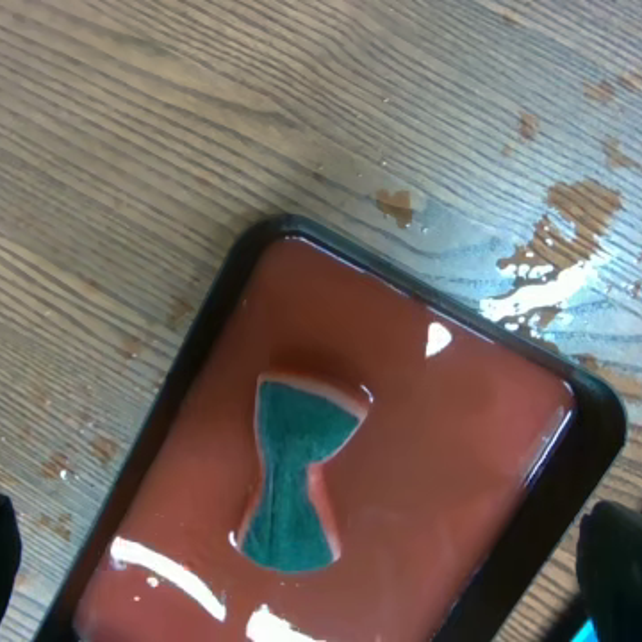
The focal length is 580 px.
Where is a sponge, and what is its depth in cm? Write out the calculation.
Pixel: (307, 411)
Edges: (279, 569), (316, 378)
Apparent size = sqrt((316 - 279)^2 + (569 - 378)^2) = 195 px
True size: about 9.4 cm
Distance = focal length * true size / apparent size = 580 * 9.4 / 195 = 28.0 cm
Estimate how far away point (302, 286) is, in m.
0.28
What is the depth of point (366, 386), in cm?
28.8
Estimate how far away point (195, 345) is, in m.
0.28
